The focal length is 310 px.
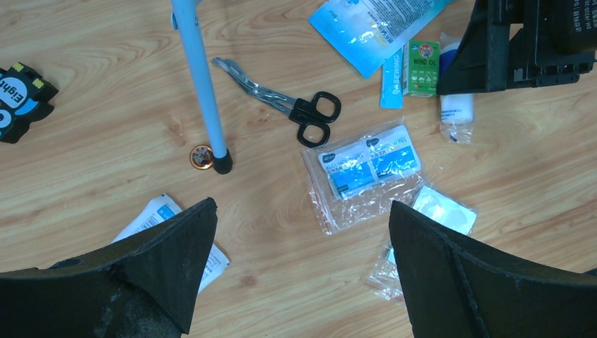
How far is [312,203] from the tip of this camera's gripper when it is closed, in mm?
171

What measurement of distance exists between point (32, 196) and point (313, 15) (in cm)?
34.5

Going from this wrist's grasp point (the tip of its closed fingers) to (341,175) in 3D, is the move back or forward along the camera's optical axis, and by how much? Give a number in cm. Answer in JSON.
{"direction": "forward", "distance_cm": 16.5}

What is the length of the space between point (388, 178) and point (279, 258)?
5.57 inches

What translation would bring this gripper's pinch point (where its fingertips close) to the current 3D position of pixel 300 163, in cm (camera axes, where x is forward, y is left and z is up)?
(17.2, 0.3, 2.6)

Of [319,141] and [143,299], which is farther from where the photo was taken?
[319,141]

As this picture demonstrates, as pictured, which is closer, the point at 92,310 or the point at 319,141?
the point at 92,310

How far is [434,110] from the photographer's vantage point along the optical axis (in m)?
0.337

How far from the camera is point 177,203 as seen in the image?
12.19 inches

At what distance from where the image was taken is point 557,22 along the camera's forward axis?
21.5 centimetres

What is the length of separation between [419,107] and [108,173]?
13.24 inches

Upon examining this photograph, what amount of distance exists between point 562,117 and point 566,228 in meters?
0.126

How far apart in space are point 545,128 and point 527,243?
132 millimetres

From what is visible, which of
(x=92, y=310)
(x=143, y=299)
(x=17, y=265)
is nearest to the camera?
(x=92, y=310)

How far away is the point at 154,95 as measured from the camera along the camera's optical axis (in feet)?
1.038

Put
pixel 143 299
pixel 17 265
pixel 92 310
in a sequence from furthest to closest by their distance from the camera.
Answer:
1. pixel 17 265
2. pixel 143 299
3. pixel 92 310

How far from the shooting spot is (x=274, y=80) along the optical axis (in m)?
0.327

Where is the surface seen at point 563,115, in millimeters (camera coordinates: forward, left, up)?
(347, -300, 65)

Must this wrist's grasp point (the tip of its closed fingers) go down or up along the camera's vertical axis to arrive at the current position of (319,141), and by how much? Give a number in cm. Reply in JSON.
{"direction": "up", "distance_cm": 5.0}

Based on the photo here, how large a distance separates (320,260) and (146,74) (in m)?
0.267

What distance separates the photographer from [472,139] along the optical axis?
0.337m

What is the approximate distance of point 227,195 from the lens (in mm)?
314

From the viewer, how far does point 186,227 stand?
0.111 meters

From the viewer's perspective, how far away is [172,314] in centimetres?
10.0

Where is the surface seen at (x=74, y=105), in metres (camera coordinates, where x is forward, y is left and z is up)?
(0.310, 0.236, 0.069)

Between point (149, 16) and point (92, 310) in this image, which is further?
point (149, 16)

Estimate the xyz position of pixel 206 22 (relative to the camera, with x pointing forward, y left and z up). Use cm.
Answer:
(32.7, 10.5, 16.1)
